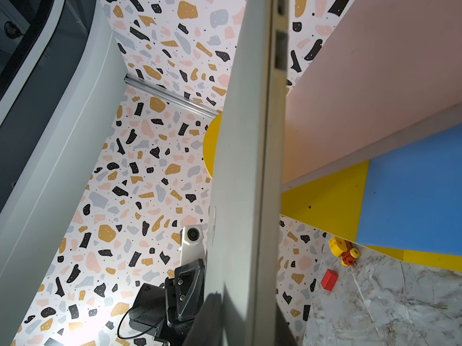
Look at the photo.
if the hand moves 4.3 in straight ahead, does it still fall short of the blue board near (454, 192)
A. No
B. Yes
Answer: B
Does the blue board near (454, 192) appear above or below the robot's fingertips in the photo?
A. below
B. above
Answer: B
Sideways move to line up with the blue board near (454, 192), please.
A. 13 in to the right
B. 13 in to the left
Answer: A
